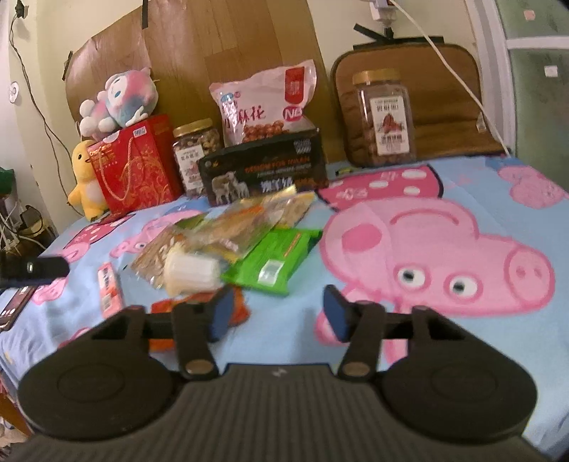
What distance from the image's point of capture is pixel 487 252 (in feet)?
0.597

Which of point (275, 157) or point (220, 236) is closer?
point (220, 236)

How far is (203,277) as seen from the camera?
22.3cm

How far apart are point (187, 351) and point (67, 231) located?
776mm

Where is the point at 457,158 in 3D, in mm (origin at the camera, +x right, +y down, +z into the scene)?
(320, -125, 381)

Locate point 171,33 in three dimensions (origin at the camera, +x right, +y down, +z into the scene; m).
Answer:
(-0.257, -0.473, 0.474)

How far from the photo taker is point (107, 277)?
25.7 cm

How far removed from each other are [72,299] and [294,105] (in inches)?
20.11

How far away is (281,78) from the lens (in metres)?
0.488

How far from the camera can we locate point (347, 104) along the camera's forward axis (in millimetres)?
510

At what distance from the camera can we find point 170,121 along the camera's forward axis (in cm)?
55.3

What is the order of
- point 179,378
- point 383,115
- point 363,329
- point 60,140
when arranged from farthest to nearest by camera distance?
point 60,140 → point 383,115 → point 363,329 → point 179,378

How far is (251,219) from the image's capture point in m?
0.257

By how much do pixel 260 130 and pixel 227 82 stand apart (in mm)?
152

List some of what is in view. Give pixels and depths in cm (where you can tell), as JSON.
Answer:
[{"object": "white packet", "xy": [192, 272], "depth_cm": 22.5}, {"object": "green packet", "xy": [274, 256], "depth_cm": 23.3}, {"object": "phone", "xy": [14, 309]}, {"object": "pink snack bag", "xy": [263, 103], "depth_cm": 49.2}, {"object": "red gift bag", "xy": [137, 167], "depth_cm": 51.4}, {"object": "nut jar", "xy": [196, 156]}]

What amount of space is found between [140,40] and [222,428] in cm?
76.8

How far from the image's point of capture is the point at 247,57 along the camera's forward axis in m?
0.495

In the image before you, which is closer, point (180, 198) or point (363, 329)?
point (363, 329)
